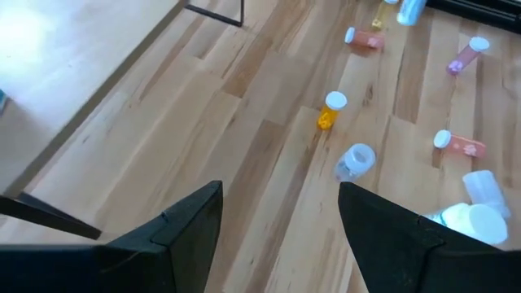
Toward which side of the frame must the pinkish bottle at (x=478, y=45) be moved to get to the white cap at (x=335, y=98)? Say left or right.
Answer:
left
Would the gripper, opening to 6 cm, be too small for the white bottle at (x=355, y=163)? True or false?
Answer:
false
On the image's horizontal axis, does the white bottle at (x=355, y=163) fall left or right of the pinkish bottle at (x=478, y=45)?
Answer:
left
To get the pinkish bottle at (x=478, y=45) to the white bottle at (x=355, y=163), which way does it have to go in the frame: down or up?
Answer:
down
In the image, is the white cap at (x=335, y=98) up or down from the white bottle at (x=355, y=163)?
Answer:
up
